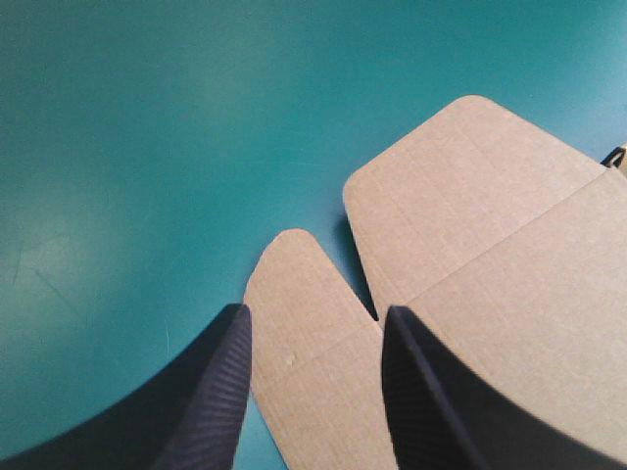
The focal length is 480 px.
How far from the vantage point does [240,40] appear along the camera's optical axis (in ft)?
1.484

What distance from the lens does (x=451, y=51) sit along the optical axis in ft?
1.481

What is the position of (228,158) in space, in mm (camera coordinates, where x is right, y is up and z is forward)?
(-70, 45, 402)

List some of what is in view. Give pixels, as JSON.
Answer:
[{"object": "brown box", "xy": [490, 284]}]

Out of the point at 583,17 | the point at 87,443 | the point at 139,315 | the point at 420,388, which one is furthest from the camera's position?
the point at 583,17

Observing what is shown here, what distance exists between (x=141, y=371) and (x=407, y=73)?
1.072ft

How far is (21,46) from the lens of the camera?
444mm

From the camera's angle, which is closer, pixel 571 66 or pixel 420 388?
pixel 420 388

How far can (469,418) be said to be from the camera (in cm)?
7.3

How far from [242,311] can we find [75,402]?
27.4 centimetres

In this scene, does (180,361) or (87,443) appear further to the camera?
(180,361)

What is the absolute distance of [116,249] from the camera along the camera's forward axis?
36.8cm

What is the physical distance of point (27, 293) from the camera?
351 millimetres

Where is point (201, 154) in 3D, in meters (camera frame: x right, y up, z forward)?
(-0.093, 0.048, 0.404)

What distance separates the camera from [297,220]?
1.247 ft

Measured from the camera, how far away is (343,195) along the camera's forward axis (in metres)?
0.376

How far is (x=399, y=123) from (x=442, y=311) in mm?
175

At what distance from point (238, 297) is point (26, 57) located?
29.8 centimetres
